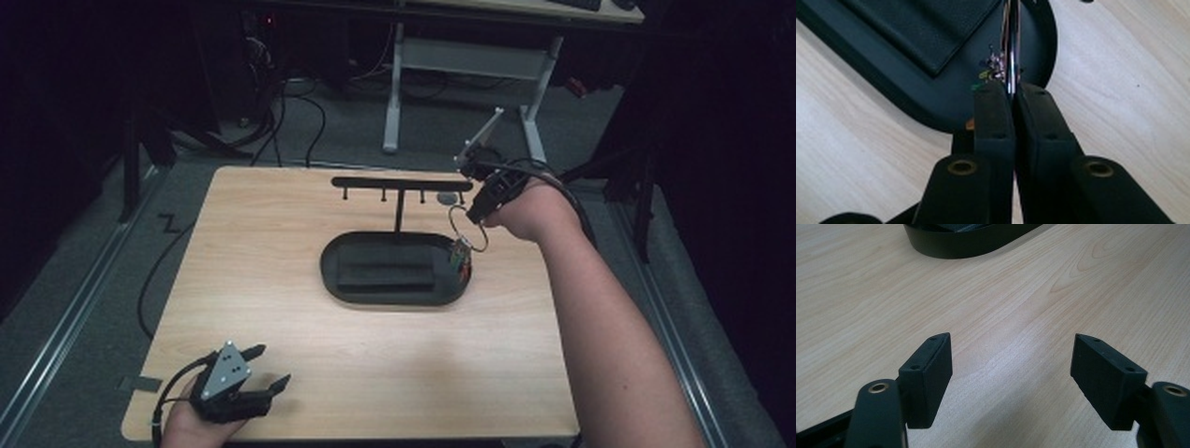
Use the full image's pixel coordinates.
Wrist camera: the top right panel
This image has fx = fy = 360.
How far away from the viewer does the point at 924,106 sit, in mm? 314 millimetres
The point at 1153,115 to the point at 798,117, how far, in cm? 32.4 centimetres
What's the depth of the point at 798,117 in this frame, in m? 0.301 metres
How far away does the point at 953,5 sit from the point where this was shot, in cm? 31.1 centimetres
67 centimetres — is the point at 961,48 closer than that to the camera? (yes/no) yes
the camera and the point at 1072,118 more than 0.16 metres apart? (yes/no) yes
